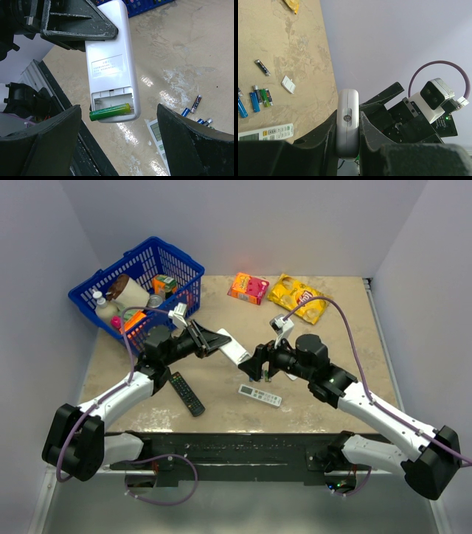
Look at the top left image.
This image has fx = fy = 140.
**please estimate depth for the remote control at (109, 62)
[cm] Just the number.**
15.2

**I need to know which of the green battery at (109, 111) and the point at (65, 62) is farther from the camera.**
point at (65, 62)

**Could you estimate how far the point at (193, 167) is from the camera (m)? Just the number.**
0.075

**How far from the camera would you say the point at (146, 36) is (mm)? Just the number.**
439

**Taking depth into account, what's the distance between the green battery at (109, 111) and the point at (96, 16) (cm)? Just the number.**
10.1

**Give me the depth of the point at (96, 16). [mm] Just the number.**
151

